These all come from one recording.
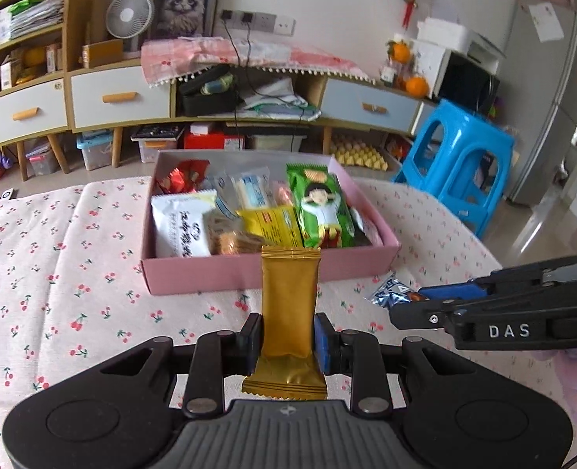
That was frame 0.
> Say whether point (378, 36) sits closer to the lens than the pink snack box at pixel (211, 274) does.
no
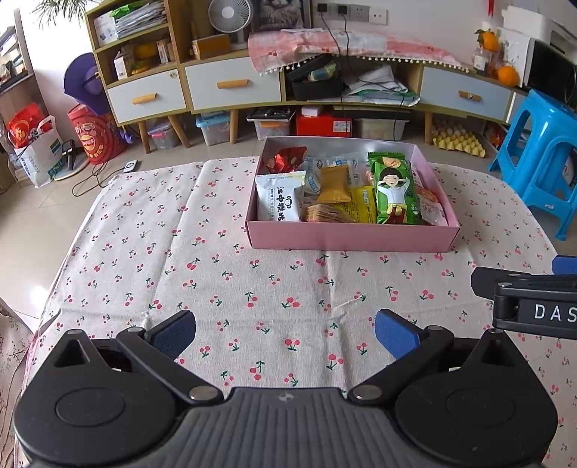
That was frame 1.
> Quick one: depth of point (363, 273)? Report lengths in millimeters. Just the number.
297
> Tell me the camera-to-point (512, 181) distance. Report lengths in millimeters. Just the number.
735
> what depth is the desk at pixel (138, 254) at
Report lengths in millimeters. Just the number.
327
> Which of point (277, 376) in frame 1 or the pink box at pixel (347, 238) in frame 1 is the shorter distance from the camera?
point (277, 376) in frame 1
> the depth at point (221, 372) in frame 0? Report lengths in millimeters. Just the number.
72
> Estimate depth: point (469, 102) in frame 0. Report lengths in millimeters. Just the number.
1136
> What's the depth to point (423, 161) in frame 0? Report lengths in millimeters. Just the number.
1151
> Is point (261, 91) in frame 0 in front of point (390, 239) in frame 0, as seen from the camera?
no
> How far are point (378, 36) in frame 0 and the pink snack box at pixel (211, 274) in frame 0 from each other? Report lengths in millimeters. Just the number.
1385
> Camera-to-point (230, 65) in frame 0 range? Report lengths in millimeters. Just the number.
844
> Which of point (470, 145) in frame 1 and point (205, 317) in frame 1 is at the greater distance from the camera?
point (470, 145) in frame 1
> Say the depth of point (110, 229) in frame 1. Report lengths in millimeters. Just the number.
365
